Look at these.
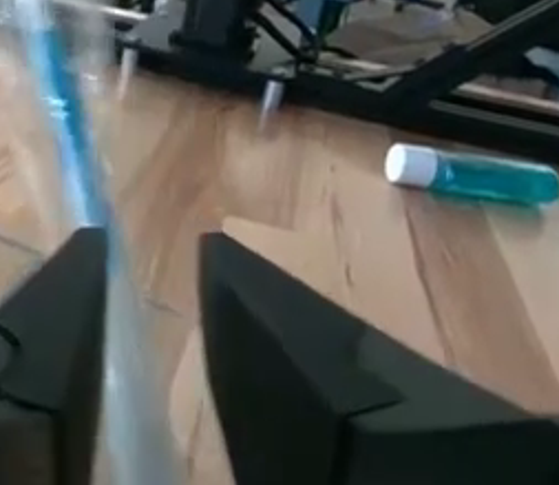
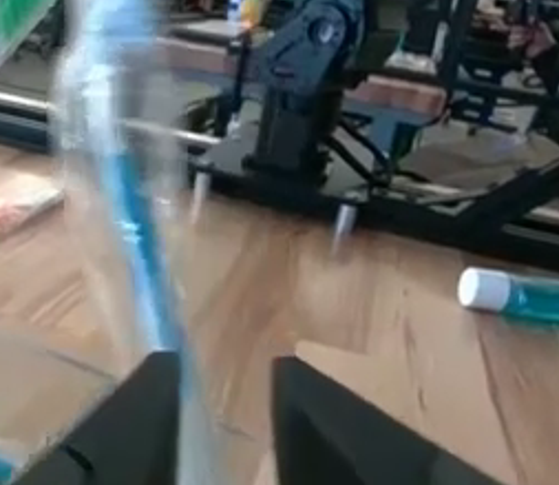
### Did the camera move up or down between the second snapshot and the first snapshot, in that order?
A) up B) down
B) down

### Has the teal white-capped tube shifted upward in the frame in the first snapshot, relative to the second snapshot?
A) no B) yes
B) yes

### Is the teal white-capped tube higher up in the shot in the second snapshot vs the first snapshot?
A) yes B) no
B) no

